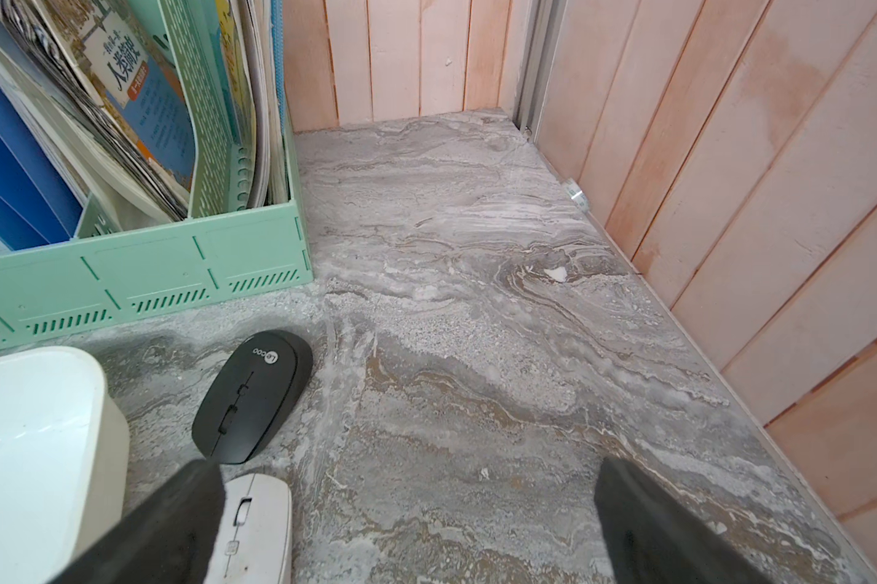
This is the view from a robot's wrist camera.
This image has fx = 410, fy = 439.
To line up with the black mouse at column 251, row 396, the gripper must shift left.
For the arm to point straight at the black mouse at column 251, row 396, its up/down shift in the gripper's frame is 13cm down.
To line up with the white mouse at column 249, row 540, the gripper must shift left.
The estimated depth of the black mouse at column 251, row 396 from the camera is 30cm.
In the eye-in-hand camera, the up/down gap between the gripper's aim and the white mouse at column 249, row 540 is 16cm down.
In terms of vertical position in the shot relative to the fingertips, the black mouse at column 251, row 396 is further up.
